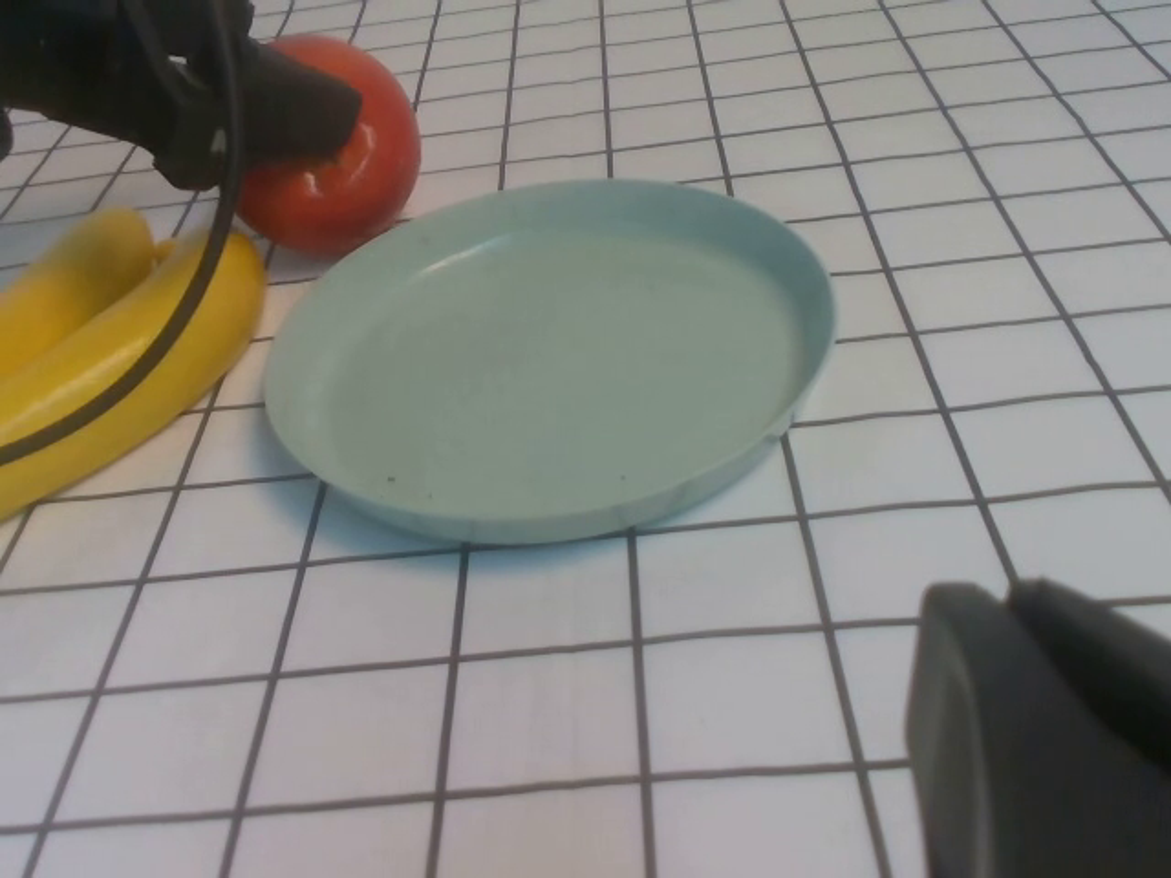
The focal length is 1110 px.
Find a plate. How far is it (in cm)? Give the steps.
Pixel: (542, 364)
Opposite edges: (270, 412), (834, 313)
Apparent size = √((834 − 270)² + (412 − 313)²) = 573 px
True size ≈ 19.1 cm
Distance from the camera = focal length × true size ÷ apparent size = 1110 × 19.1 ÷ 573 = 37.0 cm
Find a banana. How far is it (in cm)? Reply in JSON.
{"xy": [66, 375], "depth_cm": 36.5}
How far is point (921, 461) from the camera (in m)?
0.340
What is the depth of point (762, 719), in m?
0.277
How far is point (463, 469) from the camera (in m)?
0.359
